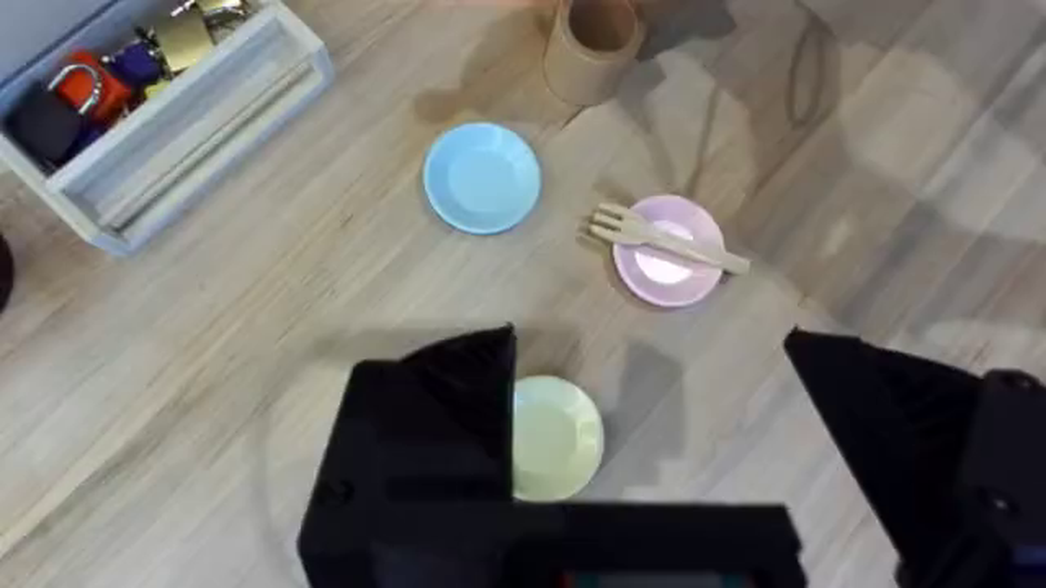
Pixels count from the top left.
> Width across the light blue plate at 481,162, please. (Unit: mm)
79 millimetres or so.
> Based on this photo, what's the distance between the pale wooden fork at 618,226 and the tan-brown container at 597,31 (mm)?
About 138 millimetres, straight-line.
